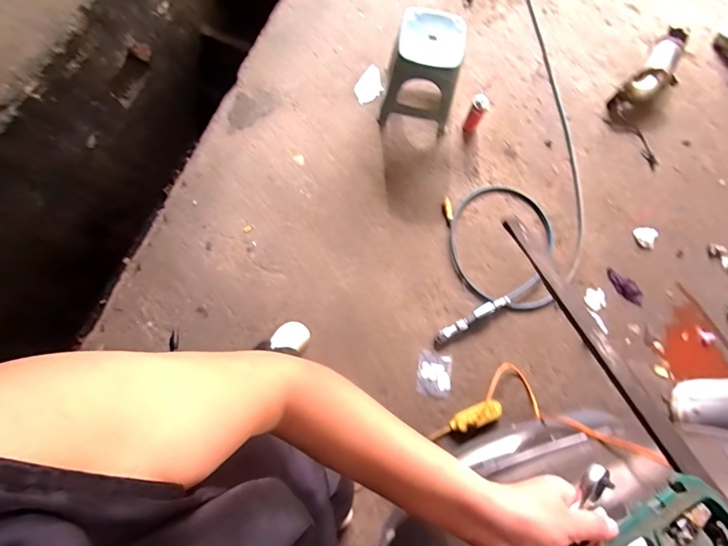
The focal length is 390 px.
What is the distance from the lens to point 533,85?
1.75m

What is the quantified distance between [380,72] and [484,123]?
530 mm

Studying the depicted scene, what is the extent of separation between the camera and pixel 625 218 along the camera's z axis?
63.01 inches

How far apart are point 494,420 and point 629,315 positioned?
2.265 ft

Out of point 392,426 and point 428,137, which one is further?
point 428,137

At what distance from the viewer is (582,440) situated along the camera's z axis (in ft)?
2.73

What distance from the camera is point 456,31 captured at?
140.8 cm

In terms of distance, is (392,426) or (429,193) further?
(429,193)

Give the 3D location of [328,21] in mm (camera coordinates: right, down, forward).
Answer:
(-162, -1133, 1757)

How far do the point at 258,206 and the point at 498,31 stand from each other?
1.37 meters

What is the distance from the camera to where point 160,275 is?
1.49 meters

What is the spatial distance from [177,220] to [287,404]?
1.40 meters

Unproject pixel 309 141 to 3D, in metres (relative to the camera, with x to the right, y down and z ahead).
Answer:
(-0.231, -0.559, 1.655)

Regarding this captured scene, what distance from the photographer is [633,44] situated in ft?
5.91

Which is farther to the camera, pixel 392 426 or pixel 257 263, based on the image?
pixel 257 263

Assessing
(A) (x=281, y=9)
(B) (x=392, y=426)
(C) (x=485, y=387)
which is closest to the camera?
(B) (x=392, y=426)

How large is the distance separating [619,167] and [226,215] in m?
1.65

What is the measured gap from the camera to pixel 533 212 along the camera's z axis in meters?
1.58

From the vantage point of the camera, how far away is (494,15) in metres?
1.82

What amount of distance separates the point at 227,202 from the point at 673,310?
71.63 inches

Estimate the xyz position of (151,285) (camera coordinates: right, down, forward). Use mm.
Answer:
(-808, 49, 1487)

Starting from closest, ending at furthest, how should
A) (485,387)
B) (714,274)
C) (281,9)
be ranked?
(485,387) → (714,274) → (281,9)

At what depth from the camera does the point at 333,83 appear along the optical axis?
174.6cm
